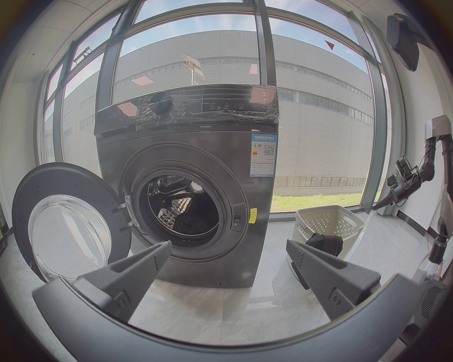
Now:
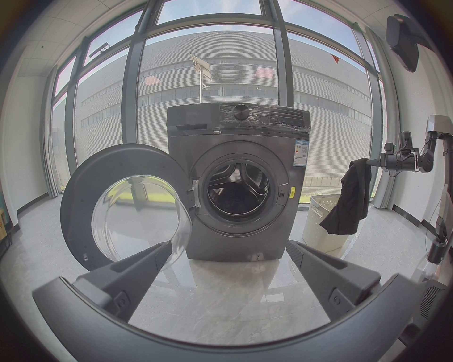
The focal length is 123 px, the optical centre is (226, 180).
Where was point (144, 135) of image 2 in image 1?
hidden
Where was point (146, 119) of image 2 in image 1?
hidden
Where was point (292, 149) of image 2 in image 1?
[247, 149]
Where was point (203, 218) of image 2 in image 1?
[146, 238]
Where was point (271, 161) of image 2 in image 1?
[212, 170]
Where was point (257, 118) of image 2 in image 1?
[182, 107]
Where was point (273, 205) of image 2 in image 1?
[225, 232]
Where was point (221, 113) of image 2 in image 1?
[139, 109]
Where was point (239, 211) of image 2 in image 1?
[194, 230]
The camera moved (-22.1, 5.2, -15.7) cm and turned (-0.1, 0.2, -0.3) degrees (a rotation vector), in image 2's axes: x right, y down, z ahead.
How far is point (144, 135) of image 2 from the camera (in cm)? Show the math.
Same point in image 1: hidden, so can't triangulate
Depth by eye ≈ 106.9 cm
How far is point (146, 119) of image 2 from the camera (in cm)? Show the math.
Same point in image 1: hidden, so can't triangulate
Depth by eye ≈ 102.2 cm
